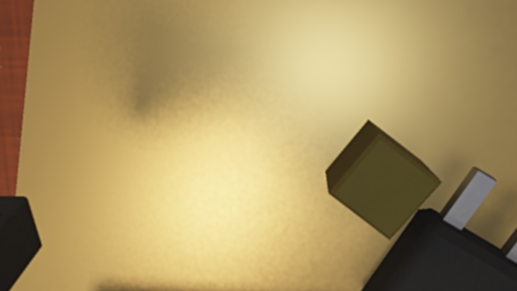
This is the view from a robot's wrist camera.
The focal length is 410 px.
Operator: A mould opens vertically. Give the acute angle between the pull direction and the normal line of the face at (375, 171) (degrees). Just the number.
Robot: 0
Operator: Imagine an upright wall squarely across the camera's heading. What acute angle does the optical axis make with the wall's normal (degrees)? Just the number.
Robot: 74
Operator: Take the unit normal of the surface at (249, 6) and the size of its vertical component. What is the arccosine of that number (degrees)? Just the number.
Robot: 0
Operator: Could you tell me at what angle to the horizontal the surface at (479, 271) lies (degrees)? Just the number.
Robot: 0
